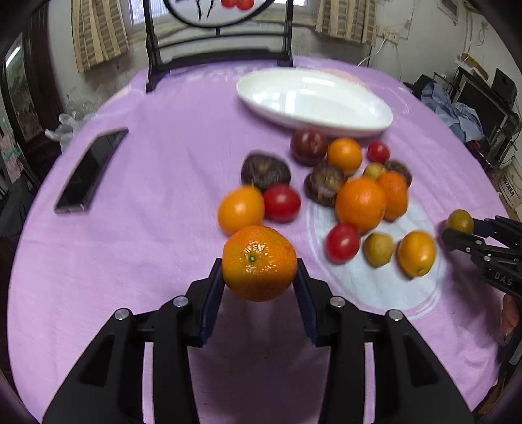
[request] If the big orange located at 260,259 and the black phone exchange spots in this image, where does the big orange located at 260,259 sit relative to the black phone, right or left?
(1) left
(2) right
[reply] (1) left
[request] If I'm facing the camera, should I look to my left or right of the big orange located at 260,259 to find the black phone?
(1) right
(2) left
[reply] (1) right
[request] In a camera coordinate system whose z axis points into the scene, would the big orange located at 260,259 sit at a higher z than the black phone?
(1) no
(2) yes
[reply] (1) no
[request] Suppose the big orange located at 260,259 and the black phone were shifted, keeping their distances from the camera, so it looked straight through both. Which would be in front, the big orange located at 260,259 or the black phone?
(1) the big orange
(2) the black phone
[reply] (1) the big orange
